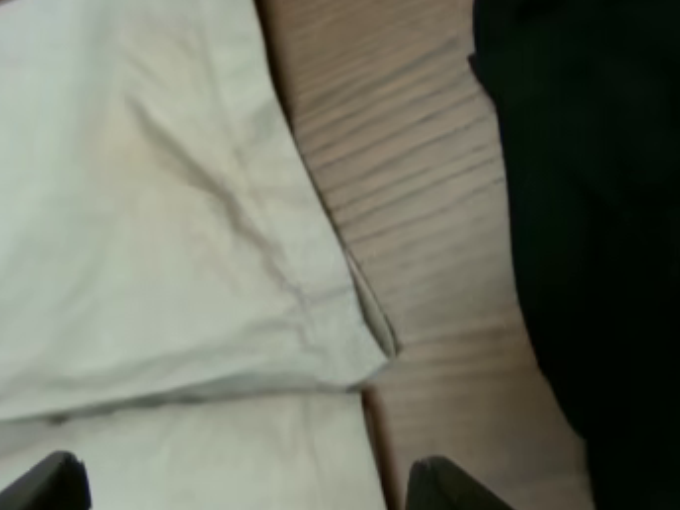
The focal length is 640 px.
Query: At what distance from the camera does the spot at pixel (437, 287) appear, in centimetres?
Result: 30.4 cm.
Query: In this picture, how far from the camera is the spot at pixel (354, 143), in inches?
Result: 12.3 in.
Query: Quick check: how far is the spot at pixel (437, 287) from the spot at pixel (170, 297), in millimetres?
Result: 137 mm.
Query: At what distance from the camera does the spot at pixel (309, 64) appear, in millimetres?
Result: 316 mm.
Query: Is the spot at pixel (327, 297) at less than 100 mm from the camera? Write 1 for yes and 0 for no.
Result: 0
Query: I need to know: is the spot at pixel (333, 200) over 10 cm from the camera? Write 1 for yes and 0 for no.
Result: 1
